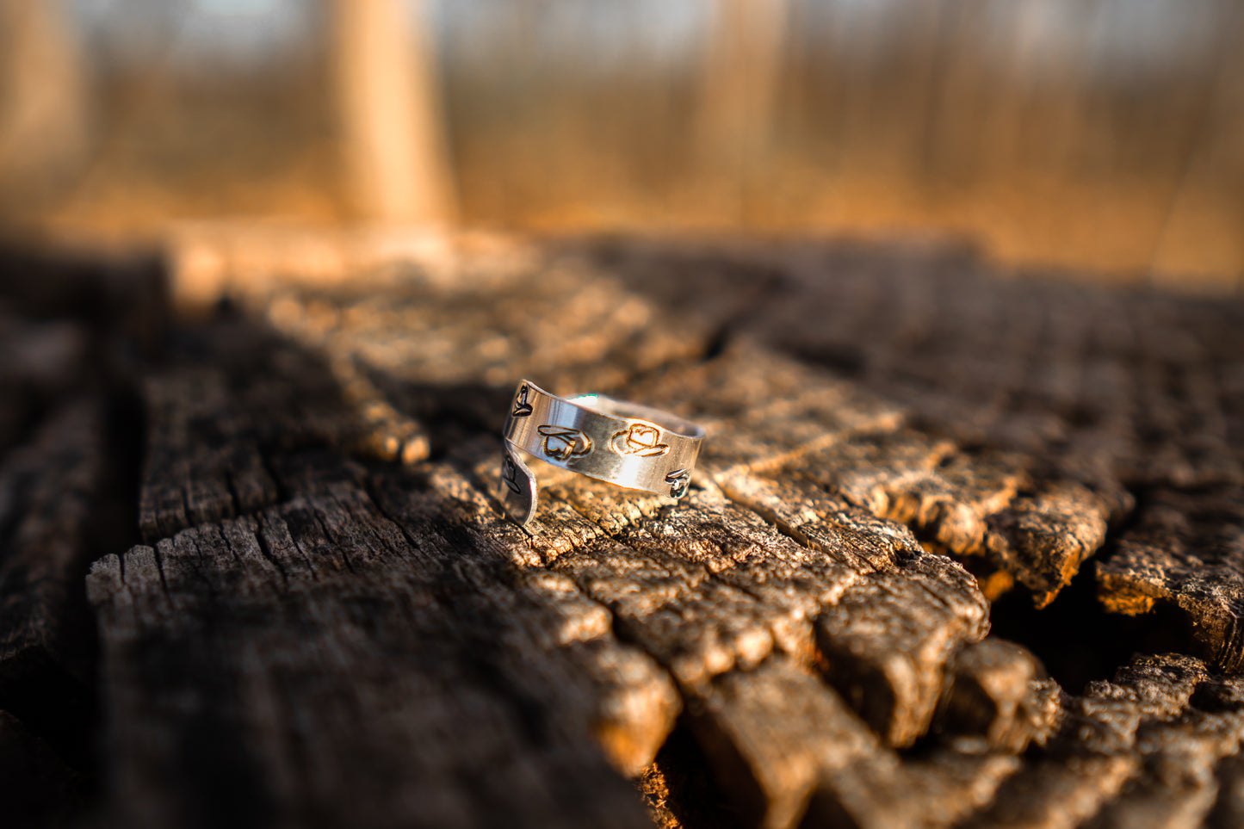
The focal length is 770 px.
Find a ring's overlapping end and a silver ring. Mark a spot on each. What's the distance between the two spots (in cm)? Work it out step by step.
Ring's overlapping end: pixel (516, 488), depth ~ 7.5 cm
Silver ring: pixel (595, 444), depth ~ 8.2 cm
Gap in the image plane ~ 0.8 cm
Depth gap = 8.2 - 7.5 = 0.7 cm
Distance = sqrt(gap in the image plane**2 + depth gap**2) = sqrt(0.8**2 + 0.7**2) = 1.1 cm
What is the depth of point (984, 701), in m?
0.056
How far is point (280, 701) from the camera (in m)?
0.051
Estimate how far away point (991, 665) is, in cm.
5.7
